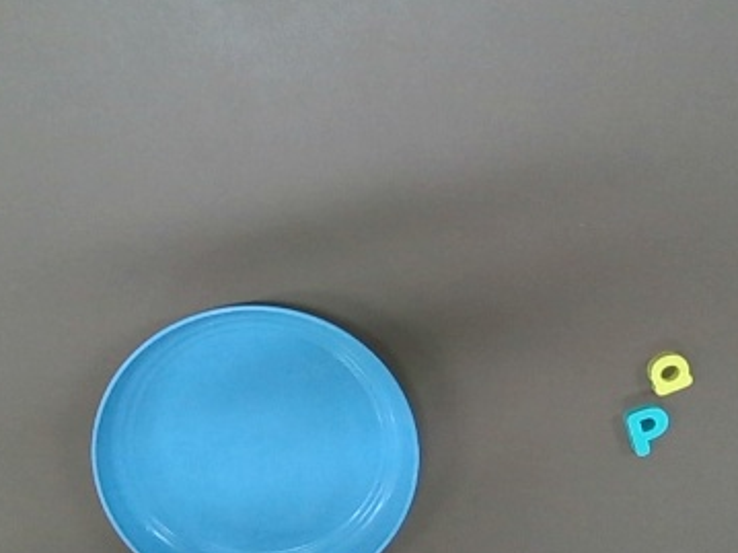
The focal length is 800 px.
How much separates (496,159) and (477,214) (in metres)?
0.034

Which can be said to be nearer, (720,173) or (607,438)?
(720,173)

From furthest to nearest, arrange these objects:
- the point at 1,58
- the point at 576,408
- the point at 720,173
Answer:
the point at 576,408 → the point at 720,173 → the point at 1,58

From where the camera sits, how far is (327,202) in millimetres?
468

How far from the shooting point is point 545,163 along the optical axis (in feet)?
1.540

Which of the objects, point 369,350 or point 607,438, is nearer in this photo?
point 369,350

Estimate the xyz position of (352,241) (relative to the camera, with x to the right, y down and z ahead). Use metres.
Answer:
(-0.010, -0.021, 0.474)

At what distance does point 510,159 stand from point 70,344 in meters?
0.286

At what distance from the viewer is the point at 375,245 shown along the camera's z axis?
476 millimetres

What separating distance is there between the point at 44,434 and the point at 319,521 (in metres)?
0.183

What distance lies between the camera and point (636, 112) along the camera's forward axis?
1.526 ft

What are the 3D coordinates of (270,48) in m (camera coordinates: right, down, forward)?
(-0.055, -0.127, 0.446)

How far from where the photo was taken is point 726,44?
1.505 feet

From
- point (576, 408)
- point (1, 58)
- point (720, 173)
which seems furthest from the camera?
point (576, 408)

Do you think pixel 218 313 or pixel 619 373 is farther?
pixel 619 373

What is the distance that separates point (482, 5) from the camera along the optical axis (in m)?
0.446

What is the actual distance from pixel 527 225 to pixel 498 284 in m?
0.040

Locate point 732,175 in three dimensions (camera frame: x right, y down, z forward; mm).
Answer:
(214, -59, 477)

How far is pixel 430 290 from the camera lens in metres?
0.484

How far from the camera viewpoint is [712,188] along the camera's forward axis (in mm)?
478

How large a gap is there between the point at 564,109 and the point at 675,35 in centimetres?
7.3

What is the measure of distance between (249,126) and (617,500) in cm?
33.5

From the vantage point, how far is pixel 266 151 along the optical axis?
45.9 centimetres
